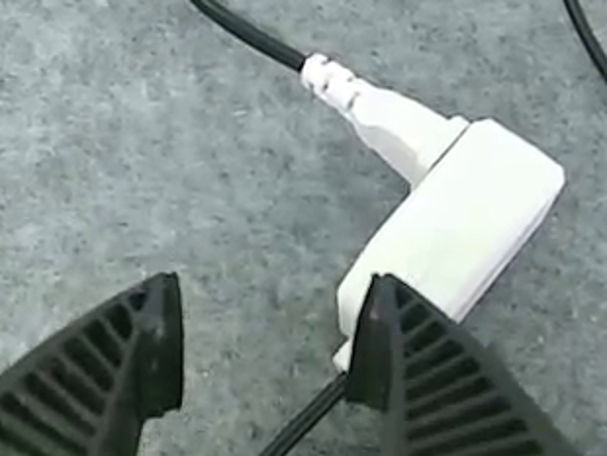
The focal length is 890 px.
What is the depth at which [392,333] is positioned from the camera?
4.75 inches

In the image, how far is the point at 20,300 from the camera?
18.3cm

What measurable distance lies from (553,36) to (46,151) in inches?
4.78

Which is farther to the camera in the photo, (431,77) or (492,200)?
(431,77)

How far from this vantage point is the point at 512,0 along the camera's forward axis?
0.215 m

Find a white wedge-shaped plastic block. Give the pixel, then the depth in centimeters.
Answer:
(451,222), 16.8 centimeters

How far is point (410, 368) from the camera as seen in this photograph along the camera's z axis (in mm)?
115

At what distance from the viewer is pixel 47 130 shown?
0.194 metres

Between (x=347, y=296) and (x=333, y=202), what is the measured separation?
0.033 meters

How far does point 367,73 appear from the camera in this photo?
8.09 inches

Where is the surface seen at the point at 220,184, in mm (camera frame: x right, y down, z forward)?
(-18, -9, 194)

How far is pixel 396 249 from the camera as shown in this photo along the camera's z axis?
0.166 metres

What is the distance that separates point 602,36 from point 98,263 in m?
0.129

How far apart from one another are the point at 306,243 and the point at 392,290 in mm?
64

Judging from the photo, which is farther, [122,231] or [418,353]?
[122,231]

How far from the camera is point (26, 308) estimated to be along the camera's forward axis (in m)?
0.183

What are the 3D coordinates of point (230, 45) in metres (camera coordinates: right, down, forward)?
(-0.017, -0.042, 0.203)

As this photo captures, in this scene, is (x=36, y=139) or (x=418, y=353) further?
(x=36, y=139)
